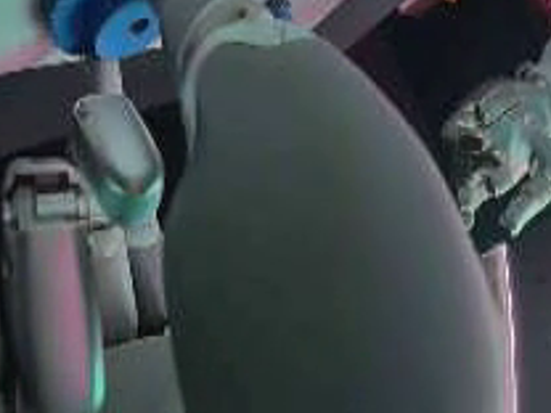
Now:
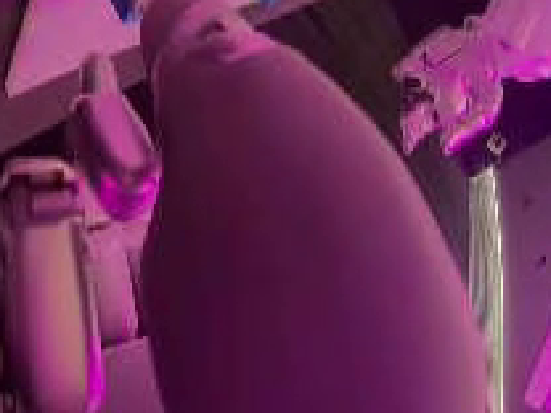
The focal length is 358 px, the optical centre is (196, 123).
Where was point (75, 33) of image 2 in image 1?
out of view
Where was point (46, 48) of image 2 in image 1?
out of view
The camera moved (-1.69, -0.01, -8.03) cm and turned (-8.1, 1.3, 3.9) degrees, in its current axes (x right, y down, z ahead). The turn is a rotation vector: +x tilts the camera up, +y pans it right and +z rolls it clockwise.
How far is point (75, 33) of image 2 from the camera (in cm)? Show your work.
In image 1: out of view, so can't triangulate
Estimated depth ~ 17.7 cm
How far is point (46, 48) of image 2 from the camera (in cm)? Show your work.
In image 1: out of view, so can't triangulate
Estimated depth ~ 16.9 cm
